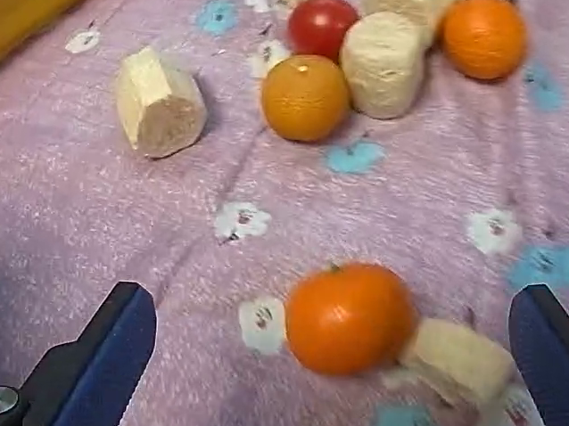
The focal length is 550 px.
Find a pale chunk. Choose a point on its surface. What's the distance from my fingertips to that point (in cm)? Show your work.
Where the fingertips would meet: at (332, 293), depth ≈ 12.9 cm
Pale chunk: at (155, 97), depth ≈ 18.5 cm
Ahead = object depth − fingertip depth = 18.5 − 12.9 = 5.6 cm
Right of the fingertips ≈ -6.1 cm
Down from the fingertips ≈ -5.2 cm
Total distance = √(ahead² + right² + down²) = √(5.6² + (-6.1)² + (-5.2)²) = 9.8 cm
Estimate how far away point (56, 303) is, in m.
0.164
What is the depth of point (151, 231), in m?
0.182
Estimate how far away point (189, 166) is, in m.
0.199
